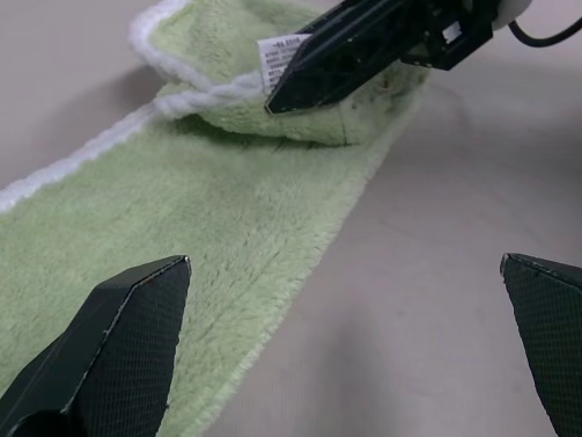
Point to the towel, then give the depth in centimeters. Answer: (223, 205), 18.4 cm
Looking at this photo, what's the depth of the spot at (411, 186)? Answer in centimeters. Just the number. Answer: 21.2
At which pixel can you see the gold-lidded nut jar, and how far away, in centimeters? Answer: not visible
